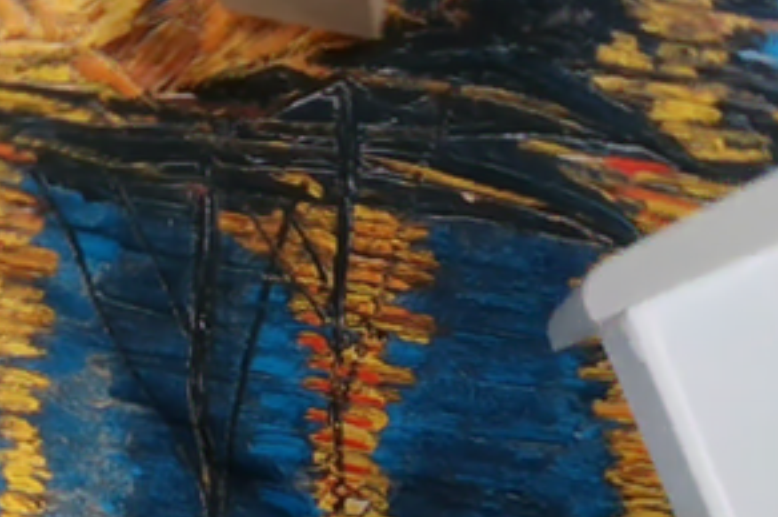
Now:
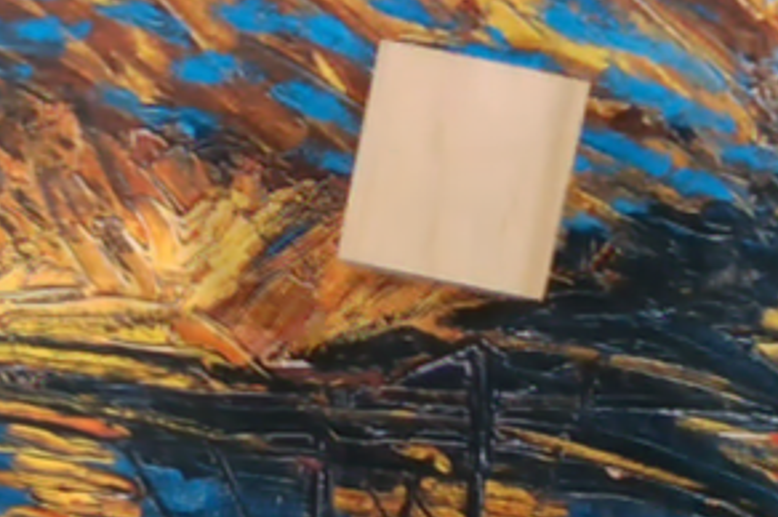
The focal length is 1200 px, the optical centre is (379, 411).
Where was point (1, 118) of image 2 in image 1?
out of view
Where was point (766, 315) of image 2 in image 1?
[599, 51]
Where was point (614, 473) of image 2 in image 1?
[468, 197]
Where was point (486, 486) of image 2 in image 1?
[354, 210]
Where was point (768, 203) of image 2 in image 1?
out of view
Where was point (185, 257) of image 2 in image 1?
[83, 1]
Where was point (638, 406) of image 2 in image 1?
[486, 133]
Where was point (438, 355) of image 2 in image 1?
[309, 91]
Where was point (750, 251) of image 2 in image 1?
out of view
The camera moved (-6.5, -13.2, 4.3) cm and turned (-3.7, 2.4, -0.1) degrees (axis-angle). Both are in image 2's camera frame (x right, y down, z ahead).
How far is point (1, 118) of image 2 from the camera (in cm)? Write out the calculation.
Same point in image 1: out of view, so can't triangulate
Depth ~ 39.1 cm
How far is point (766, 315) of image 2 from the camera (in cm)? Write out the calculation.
Same point in image 1: (599, 51)
Lens distortion: small
Corrected for the turn = (599, 51) rotated by (3.7, -2.4, 0.1) degrees = (552, -32)
Disparity in y = -32 - 315 = -347 px
Pixels from centre = -32 - 411 = -443 px
Depth = (focal length * move down - pixels from centre * move ahead) / disparity = (1200 * (-13.2) - (-443) * 4.3) / (-347) = (-15840 - (-1904.9)) / (-347) = -13935.1 / (-347) = 40.2 cm
